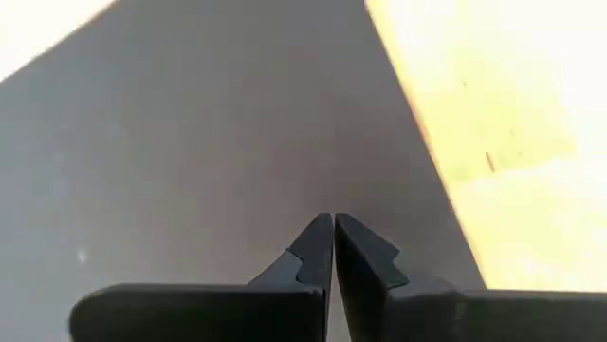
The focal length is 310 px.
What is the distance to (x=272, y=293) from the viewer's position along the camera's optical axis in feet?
0.114

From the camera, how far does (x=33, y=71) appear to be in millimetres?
140

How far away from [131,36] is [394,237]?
133 millimetres

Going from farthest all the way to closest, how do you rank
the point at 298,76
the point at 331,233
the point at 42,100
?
the point at 42,100 > the point at 298,76 > the point at 331,233

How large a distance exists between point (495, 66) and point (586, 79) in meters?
0.026

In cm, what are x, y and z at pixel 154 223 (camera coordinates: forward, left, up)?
(13.0, 6.5, -2.1)

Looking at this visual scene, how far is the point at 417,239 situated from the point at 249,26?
9.9 cm

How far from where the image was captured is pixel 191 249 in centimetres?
12.7

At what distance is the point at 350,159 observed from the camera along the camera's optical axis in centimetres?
11.0

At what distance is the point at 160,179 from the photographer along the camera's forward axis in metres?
0.128

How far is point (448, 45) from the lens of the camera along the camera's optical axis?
10.1 centimetres

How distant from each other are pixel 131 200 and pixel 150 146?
2.5 centimetres

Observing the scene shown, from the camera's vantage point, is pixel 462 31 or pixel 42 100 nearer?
pixel 462 31

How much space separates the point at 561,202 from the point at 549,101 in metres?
0.032

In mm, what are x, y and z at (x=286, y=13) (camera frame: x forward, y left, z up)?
(112, 7, 59)

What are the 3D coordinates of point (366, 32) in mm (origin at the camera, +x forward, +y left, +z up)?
(106, -21, 49)

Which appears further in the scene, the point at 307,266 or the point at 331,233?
the point at 331,233

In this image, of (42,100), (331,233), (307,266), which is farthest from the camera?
(42,100)

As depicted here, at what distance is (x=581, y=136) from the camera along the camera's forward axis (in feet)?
0.307

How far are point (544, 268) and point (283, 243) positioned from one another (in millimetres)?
88

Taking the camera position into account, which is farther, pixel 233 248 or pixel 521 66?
pixel 233 248

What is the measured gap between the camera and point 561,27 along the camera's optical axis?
0.306ft

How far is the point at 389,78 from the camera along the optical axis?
0.105 m
